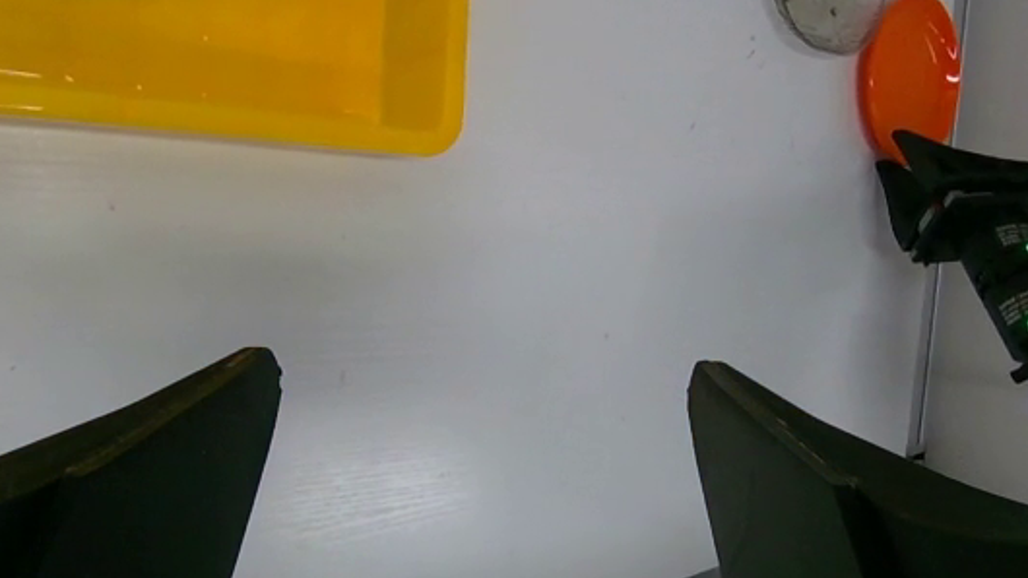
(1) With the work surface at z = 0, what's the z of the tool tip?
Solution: 24.8 cm.
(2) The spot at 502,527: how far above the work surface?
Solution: 0.0 cm.
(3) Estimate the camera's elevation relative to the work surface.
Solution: 37.0 cm.
